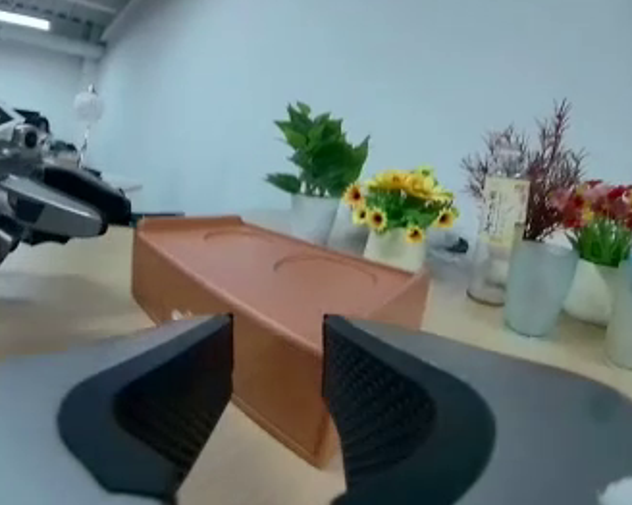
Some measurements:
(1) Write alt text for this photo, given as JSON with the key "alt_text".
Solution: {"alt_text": "A gripper's dark jaws in front of a brownish-orange box on a table, with potted plants and flowers along a pale wall."}
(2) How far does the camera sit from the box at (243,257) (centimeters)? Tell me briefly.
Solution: Close to 25.0 centimetres.
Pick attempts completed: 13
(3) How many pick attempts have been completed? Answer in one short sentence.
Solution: 13 pick attempts have been completed.
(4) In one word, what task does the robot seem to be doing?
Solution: Grasping
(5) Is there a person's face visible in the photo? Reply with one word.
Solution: No
